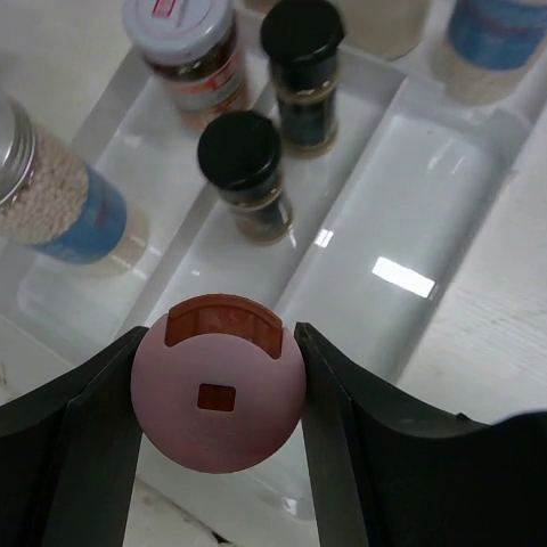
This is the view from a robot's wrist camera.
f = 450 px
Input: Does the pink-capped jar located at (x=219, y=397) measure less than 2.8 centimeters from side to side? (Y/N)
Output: N
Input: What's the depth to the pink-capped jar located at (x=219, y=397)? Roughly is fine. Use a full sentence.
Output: Measured from the camera, the pink-capped jar located at (x=219, y=397) is 11 centimeters away.
